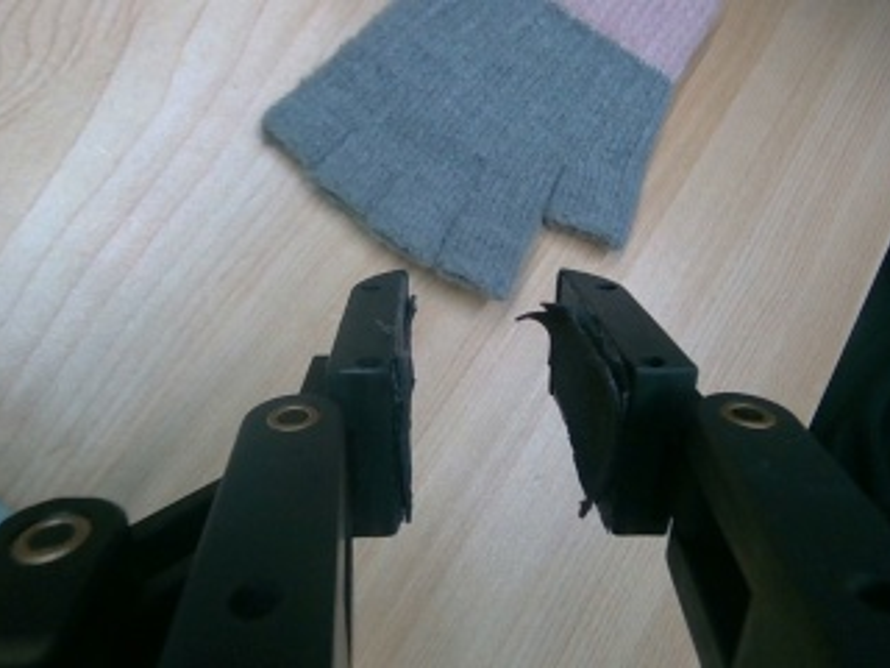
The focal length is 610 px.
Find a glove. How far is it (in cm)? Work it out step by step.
Pixel: (474, 121)
Edges: (285, 148), (652, 148)
Size in the image = 652 - 285 = 367 px
Physical size ~ 12.8 cm
Distance from the camera = focal length * physical size / size in the image = 610 * 12.8 / 367 = 21.3 cm
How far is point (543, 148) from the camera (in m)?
0.21
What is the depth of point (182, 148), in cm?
18.2
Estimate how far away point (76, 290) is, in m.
0.17
